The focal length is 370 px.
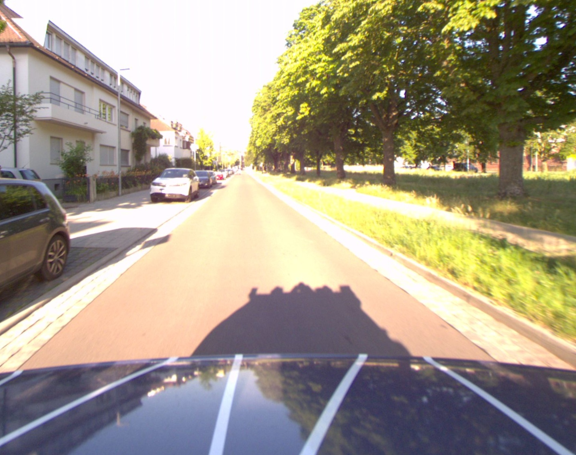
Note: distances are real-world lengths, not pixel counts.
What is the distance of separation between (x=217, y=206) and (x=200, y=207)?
0.75 meters

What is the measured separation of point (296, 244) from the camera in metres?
8.55

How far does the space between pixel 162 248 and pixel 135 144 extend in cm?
2731

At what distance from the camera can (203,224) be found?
1099 centimetres

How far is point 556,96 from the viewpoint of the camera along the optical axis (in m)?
13.9

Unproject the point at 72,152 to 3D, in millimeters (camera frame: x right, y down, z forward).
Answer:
(-12303, -4129, 19018)

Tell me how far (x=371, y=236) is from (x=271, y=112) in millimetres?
26858

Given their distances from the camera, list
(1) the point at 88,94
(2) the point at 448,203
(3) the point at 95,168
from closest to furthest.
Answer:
(2) the point at 448,203 < (1) the point at 88,94 < (3) the point at 95,168

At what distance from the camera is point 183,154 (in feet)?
186

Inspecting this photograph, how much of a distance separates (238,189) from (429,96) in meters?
14.6

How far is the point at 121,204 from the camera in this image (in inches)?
625

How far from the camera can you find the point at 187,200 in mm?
16685

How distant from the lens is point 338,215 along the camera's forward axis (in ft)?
42.4

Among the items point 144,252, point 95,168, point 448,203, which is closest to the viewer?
point 144,252

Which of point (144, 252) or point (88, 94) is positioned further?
point (88, 94)

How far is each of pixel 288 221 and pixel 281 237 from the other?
10.0ft

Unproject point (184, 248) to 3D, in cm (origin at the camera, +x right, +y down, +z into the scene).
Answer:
(-223, 44, 769)

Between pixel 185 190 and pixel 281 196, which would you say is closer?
pixel 185 190

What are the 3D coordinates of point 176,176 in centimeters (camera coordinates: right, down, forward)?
(-621, -277, 1931)

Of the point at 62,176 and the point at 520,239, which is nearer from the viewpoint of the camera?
the point at 520,239

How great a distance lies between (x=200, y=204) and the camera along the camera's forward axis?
17304mm

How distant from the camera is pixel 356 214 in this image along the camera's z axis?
1183 cm

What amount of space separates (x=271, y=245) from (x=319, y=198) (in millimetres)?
8509
